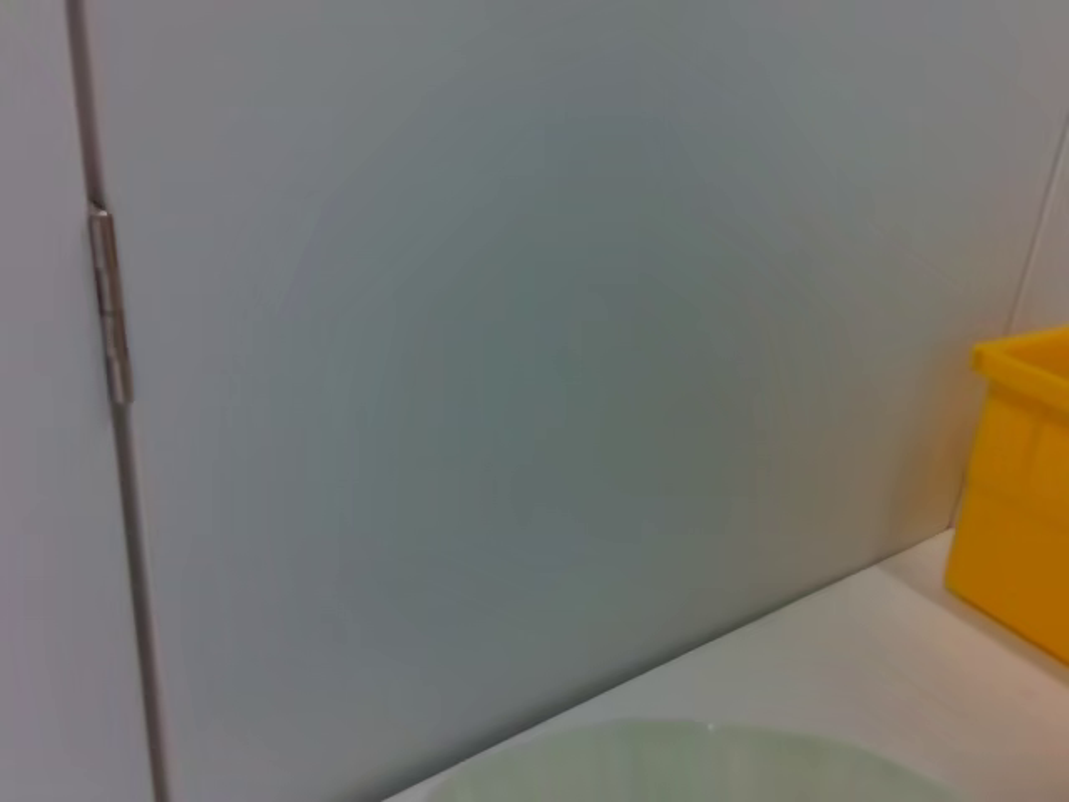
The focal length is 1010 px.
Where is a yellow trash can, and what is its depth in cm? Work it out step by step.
Pixel: (1008, 567)
Edge pixels: (1007, 340), (1007, 624)
Size in the image = 624 - 340 = 284 px
Real size ~ 12.5 cm
Distance from the camera = focal length * real size / size in the image = 1010 * 12.5 / 284 = 44.5 cm
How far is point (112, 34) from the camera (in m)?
0.212
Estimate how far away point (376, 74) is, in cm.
24.8
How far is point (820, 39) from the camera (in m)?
0.332
